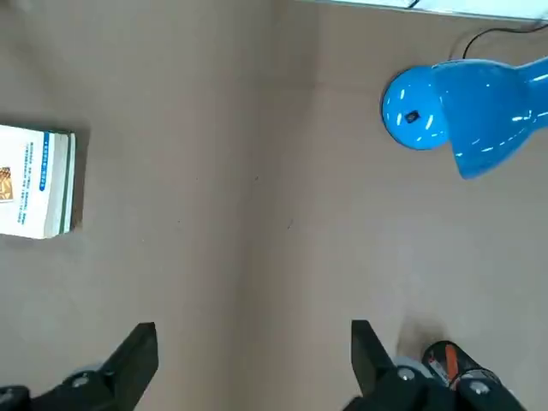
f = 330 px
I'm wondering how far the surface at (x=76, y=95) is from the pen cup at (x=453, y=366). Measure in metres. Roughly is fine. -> about 0.78 metres
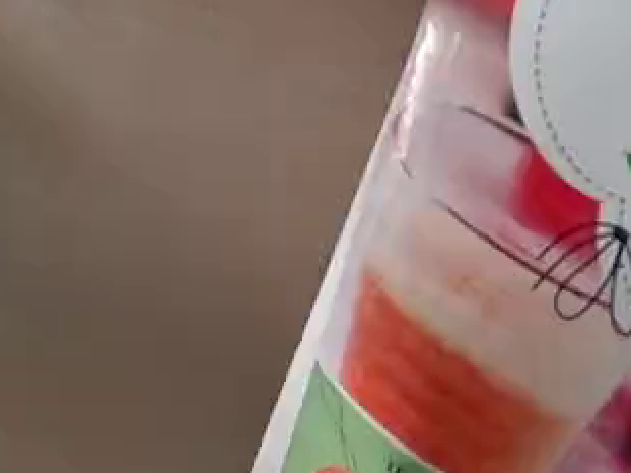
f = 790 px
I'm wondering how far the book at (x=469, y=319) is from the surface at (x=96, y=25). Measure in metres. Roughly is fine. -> about 0.20 metres
